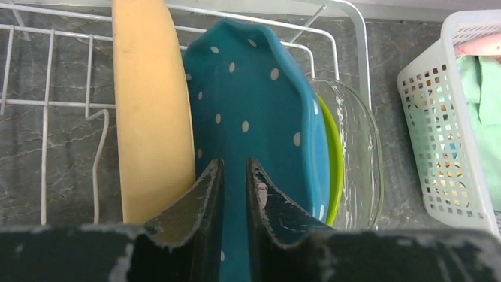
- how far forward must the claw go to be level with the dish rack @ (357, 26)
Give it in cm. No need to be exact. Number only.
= 16
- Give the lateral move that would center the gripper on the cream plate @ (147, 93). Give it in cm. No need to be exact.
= left: 4
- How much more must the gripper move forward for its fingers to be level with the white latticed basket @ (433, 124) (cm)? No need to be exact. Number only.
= 15
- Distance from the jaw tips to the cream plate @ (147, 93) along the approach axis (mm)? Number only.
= 22
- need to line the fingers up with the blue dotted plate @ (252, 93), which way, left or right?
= right
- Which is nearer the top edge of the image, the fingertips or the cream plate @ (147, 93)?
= the cream plate @ (147, 93)
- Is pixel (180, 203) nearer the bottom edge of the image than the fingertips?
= yes
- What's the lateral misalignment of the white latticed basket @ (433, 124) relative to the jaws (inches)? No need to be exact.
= right: 9
